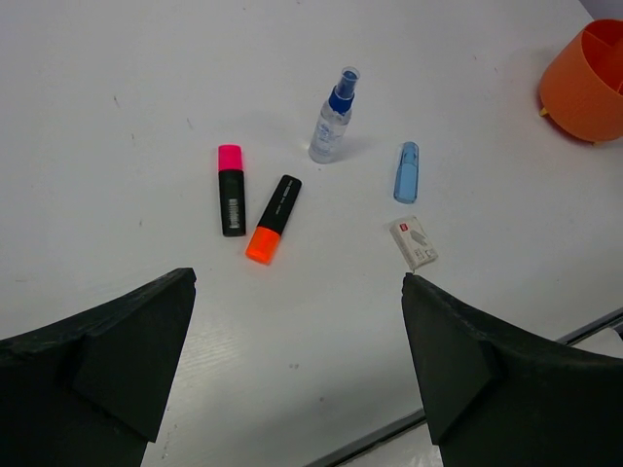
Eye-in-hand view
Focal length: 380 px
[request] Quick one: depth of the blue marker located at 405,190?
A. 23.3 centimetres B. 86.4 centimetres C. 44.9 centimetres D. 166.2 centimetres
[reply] C
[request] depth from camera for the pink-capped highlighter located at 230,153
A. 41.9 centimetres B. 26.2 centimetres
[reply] A
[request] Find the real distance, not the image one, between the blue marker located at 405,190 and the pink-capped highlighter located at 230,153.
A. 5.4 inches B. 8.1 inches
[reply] B
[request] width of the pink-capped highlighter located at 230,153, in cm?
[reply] 2.5 centimetres
